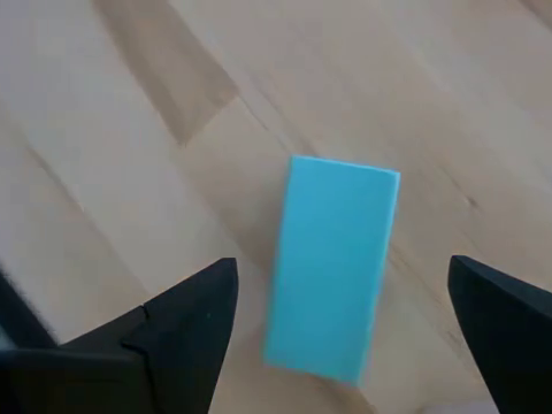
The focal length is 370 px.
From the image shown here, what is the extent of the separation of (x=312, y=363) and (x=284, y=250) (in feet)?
0.11

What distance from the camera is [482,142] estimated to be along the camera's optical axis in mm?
113

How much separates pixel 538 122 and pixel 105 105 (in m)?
0.16

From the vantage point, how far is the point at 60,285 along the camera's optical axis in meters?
0.17

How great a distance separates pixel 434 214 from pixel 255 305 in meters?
0.07

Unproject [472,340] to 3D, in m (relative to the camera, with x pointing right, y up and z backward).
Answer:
(0.050, -0.034, -0.090)

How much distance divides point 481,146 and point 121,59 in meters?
0.14

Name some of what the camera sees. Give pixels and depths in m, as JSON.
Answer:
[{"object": "teal block", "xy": [330, 265], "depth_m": 0.099}]

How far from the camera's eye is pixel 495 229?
114 mm

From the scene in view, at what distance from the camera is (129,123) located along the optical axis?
152 millimetres

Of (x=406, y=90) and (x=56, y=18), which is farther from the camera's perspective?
(x=56, y=18)

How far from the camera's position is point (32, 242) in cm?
17.2

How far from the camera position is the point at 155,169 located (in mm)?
150

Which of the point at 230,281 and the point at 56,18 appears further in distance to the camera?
the point at 56,18

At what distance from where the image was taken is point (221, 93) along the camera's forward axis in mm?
139

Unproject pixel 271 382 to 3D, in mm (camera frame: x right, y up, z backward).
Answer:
(-1, -67, -143)

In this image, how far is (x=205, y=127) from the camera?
0.14m

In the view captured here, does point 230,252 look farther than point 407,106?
Yes
